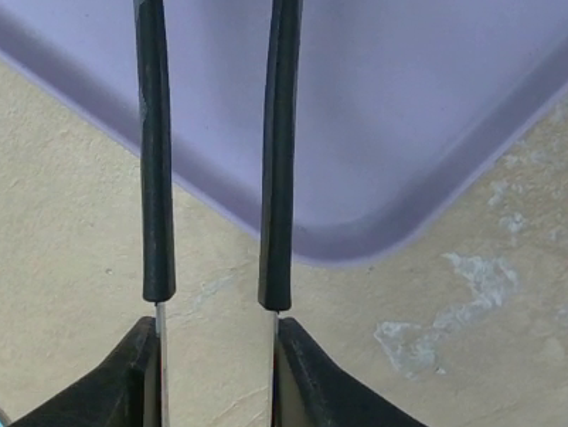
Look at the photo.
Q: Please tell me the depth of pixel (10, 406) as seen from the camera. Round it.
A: ~23 cm
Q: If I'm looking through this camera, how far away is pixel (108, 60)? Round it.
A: ~18 cm
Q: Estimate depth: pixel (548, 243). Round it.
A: ~22 cm
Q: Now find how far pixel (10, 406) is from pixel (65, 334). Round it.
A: ~5 cm
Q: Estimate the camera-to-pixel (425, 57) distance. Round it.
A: ~19 cm
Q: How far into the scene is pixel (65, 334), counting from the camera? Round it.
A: ~22 cm
